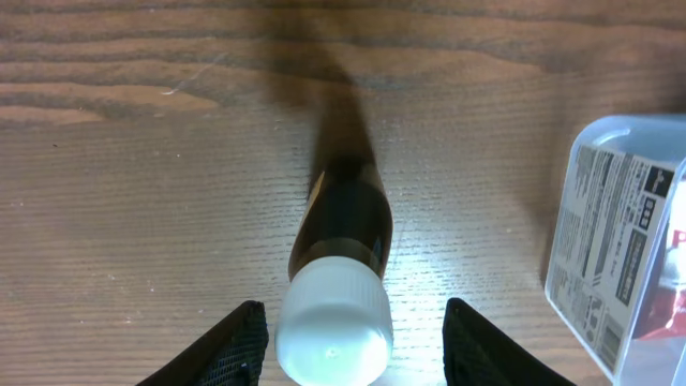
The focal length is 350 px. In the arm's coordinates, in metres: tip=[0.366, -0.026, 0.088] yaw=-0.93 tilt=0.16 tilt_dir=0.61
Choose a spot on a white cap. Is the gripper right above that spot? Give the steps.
White cap: at (334, 328)
Going straight down, the gripper lands at: (342, 317)
Gap right in the image ≈ -0.002 m
Gap up in the image ≈ 0.008 m (as if seen from straight overhead; perspective puts the point's pixel below the landing spot)
Image right, in the arm's axes = (cos(yaw), sin(yaw)) = (cos(-0.93), sin(-0.93)) = (0.598, -0.802)
Image up, in the arm's axes = (-sin(yaw), cos(yaw)) = (0.802, 0.598)
Move = gap right × image right + gap up × image up = -0.002 × (0.598, -0.802) + 0.008 × (0.802, 0.598) = (0.005, 0.006) m
Target = tip + move = (0.366, -0.026) + (0.005, 0.006) = (0.371, -0.020) m
Distance to move = √(0.005² + 0.006²) = 0.008 m
Lined up (within 0.02 m)? 0.008 < 0.02, so yes
